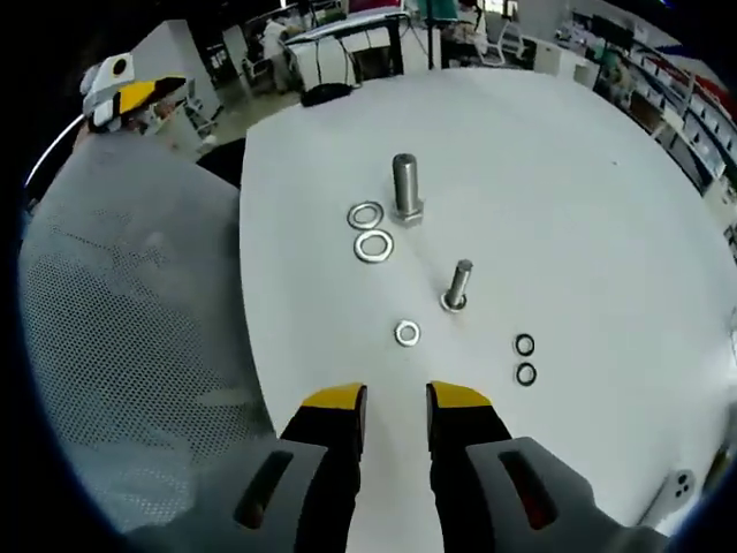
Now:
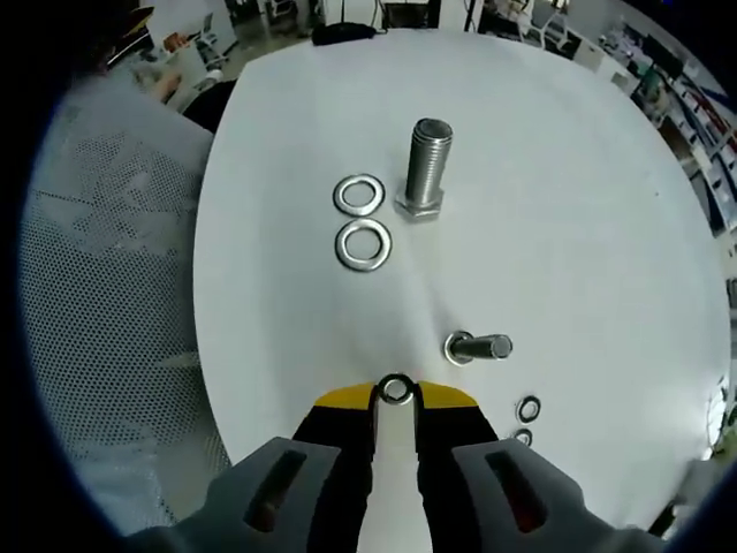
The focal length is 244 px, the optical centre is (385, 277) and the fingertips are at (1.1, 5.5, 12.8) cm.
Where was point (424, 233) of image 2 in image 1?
[416, 232]
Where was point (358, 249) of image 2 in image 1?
[370, 249]
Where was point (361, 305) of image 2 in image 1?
[378, 285]
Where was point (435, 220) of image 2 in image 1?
[422, 222]
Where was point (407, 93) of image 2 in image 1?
[386, 136]
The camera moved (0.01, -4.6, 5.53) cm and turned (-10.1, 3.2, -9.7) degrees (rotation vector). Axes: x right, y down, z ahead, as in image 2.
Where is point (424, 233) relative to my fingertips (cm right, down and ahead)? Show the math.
Same point in image 1: (416, 232)
Lens distortion: small
Corrected for the turn = (416, 232) rotated by (10.1, -3.2, 9.7) degrees = (415, 191)
Shift in y = 191 - 233 = -42 px
Pixels from centre = 191 - 277 = -86 px
Depth = (focal length * move down - pixels from centre * move ahead) / shift = (244 * (-4.6) - (-86) * 5.53) / (-42) = (-1122.4 - (-475.58)) / (-42) = -646.82 / (-42) = 15.4 cm
Right of the camera = (x - centre x) * depth / focal length = (424 - 385) * 15.4 / 244 = 2.5 cm
Down from the camera = (y - centre y) * depth / focal length = (233 - 277) * 15.4 / 244 = -2.8 cm
Offset = (right, down, depth) - fingertips = (2.5, -2.8, 15.4) - (1.1, 5.5, 12.8) = (1.4, -8.3, 2.6) cm
Between the fingers? no
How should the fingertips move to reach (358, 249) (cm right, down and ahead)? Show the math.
Same point in image 1: (370, 249)
Lens distortion: small
Corrected for the turn = (370, 249) rotated by (10.1, -3.2, 9.7) degrees = (364, 201)
Shift in y = 201 - 249 = -48 px
Pixels from centre = 201 - 277 = -76 px
Depth = (focal length * move down - pixels from centre * move ahead) / shift = (244 * (-4.6) - (-76) * 5.53) / (-48) = (-1122.4 - (-420.28)) / (-48) = -702.12 / (-48) = 14.6 cm
Right of the camera = (x - centre x) * depth / focal length = (358 - 385) * 14.6 / 244 = -1.6 cm
Down from the camera = (y - centre y) * depth / focal length = (249 - 277) * 14.6 / 244 = -1.7 cm
Offset = (right, down, depth) - fingertips = (-1.6, -1.7, 14.6) - (1.1, 5.5, 12.8) = (-2.7, -7.2, 1.8) cm
Between the fingers? no
